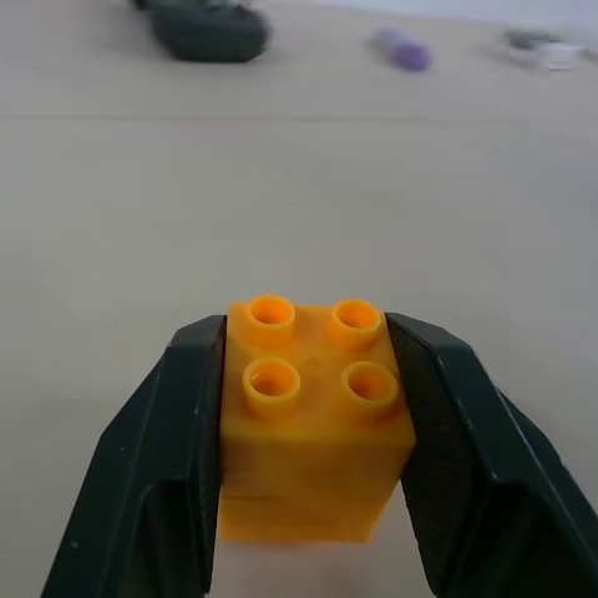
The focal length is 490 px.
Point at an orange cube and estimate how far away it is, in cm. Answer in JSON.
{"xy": [310, 417], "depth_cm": 7.7}
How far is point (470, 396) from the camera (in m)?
0.067
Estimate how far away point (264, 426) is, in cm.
7.5
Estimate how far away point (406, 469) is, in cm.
7.9
